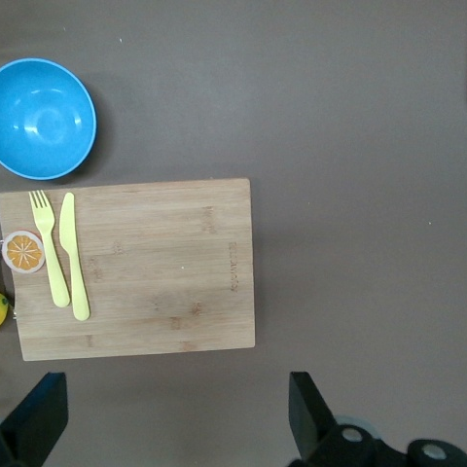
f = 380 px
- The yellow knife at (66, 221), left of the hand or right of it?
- left
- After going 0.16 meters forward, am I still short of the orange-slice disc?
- yep
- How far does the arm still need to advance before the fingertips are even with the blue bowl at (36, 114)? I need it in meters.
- 0.316 meters
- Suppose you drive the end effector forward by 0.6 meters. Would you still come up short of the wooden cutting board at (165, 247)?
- nope
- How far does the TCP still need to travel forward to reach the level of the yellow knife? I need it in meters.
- 0.331 meters
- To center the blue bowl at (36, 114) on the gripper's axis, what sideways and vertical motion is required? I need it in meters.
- left by 0.195 meters, up by 0.188 meters
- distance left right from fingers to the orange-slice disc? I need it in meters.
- left by 0.226 meters
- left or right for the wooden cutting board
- left
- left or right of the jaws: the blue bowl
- left
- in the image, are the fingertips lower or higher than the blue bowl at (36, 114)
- lower
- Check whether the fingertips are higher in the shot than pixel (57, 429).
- yep
